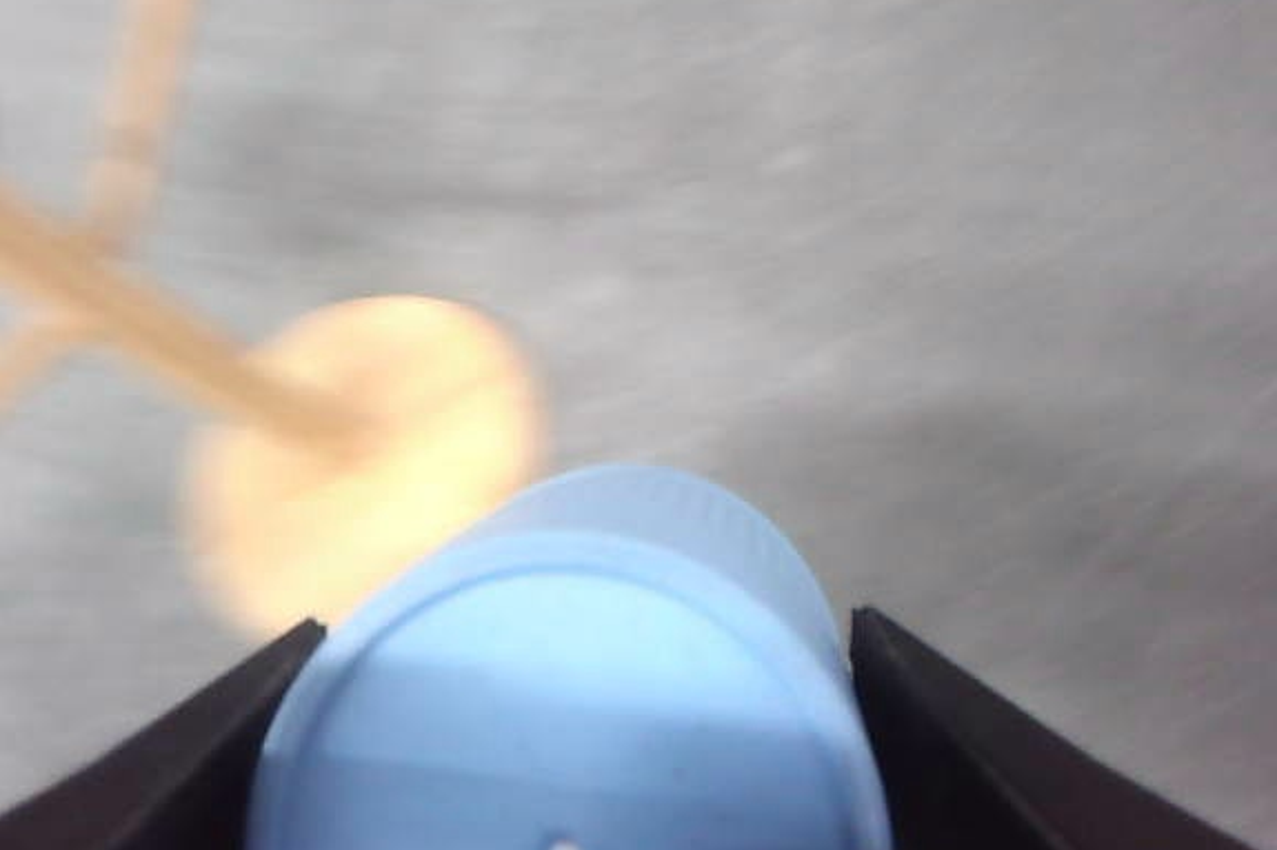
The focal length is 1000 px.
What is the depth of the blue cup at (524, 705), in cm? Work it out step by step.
Actual size ≈ 5.0 cm
Opposite edges: (283, 705), (856, 705)
Size in the image = 856 - 283 = 573 px
Depth = focal length × actual size / size in the image = 1000 × 5.0 / 573 = 8.7 cm
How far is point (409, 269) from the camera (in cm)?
45.1
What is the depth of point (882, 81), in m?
0.389
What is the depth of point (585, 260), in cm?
41.2
